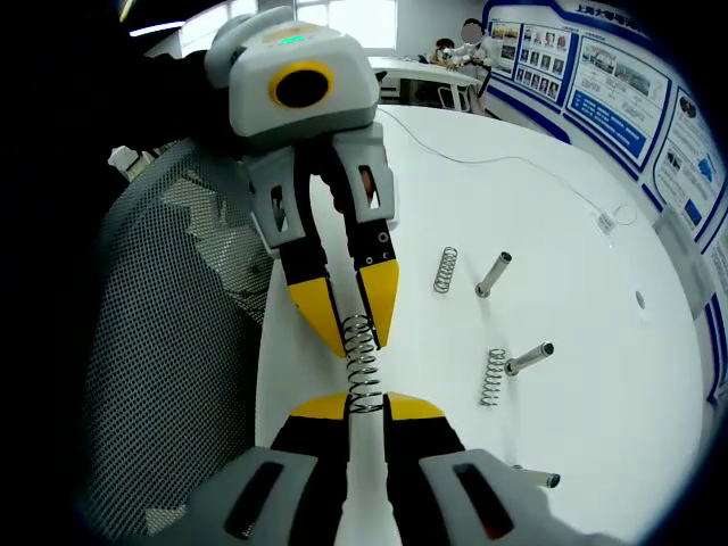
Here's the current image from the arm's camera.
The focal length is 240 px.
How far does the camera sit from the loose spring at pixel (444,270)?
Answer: It's about 9.3 in away.
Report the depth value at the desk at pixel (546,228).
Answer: I'd say 11.4 in.
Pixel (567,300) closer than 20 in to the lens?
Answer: yes
